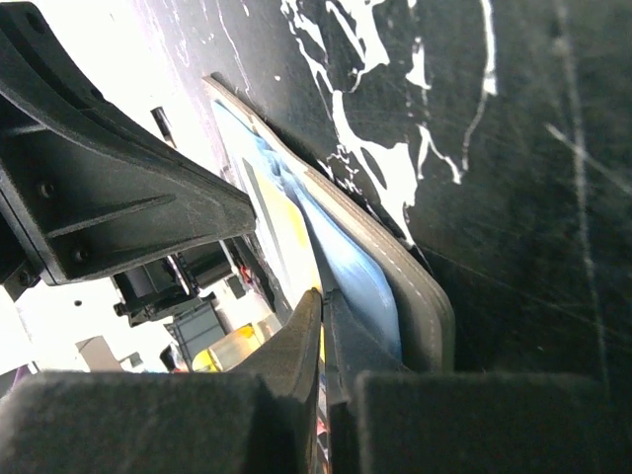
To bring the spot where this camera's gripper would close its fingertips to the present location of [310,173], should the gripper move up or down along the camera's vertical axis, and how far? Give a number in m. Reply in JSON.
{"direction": "up", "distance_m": 0.038}

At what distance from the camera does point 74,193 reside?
0.557 feet

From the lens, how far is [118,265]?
18.1 cm

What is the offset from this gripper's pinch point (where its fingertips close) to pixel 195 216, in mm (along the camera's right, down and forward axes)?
(-53, -29, 33)

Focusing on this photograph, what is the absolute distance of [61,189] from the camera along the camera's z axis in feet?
0.55

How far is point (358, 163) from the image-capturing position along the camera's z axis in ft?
0.30

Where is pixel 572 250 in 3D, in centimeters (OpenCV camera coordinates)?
(3.0, 0.2, 4.9)

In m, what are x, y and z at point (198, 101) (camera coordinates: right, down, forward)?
(-0.067, -0.078, 0.249)

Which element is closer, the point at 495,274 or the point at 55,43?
the point at 495,274

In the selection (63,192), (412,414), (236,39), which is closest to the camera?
(412,414)

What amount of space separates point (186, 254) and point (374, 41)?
45.9 centimetres

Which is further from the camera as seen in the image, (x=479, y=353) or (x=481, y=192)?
(x=479, y=353)

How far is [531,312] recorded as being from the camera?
0.206 feet

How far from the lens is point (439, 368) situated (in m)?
0.09

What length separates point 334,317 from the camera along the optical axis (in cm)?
11.2

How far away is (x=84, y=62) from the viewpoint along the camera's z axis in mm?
595

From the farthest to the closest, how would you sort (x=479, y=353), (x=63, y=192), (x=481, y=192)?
(x=63, y=192) → (x=479, y=353) → (x=481, y=192)

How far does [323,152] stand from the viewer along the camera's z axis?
4.28 inches

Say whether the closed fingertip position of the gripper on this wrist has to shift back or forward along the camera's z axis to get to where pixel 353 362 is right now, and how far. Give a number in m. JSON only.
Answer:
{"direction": "back", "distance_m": 0.067}

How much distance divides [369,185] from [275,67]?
0.04 metres

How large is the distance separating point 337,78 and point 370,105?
1.1 centimetres

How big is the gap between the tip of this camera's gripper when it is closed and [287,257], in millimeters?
57

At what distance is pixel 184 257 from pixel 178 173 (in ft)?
1.11

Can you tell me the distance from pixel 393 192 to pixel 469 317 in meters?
0.03

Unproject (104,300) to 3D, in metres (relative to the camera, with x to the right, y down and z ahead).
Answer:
(-0.219, 0.066, 0.446)

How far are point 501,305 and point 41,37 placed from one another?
0.616ft
